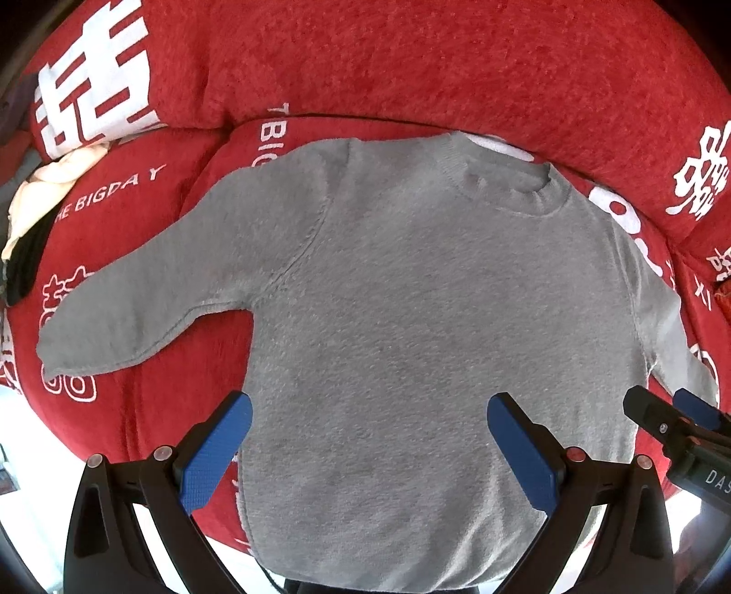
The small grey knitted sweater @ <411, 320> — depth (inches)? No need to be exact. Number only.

8

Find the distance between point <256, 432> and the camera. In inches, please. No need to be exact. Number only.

7

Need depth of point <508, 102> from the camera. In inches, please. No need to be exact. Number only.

8

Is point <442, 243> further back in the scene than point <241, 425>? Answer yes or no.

yes

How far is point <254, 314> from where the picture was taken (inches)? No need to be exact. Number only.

8

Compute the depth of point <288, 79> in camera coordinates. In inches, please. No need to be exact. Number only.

8

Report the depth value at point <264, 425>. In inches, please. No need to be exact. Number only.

7

